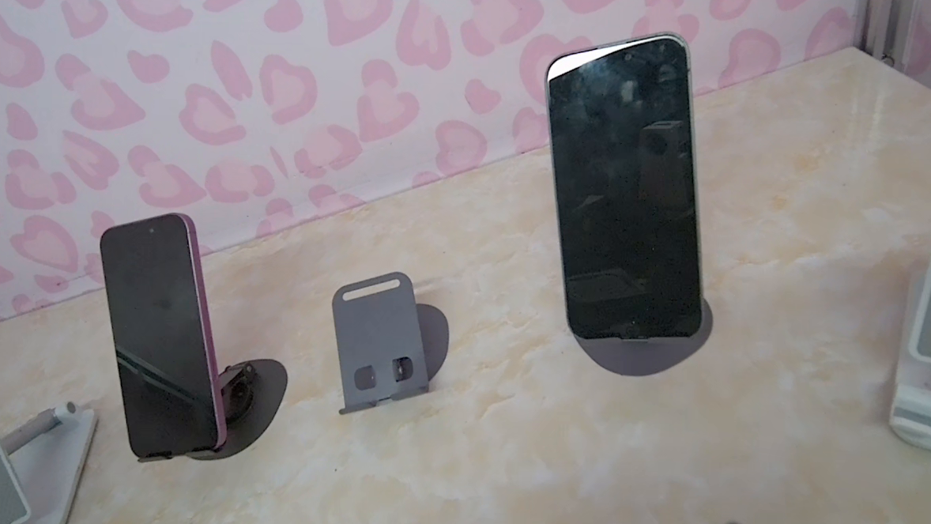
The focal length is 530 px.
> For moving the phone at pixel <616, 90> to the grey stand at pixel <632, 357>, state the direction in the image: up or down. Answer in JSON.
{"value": "down"}
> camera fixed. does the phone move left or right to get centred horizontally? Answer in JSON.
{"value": "left"}
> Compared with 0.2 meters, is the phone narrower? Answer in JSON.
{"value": true}
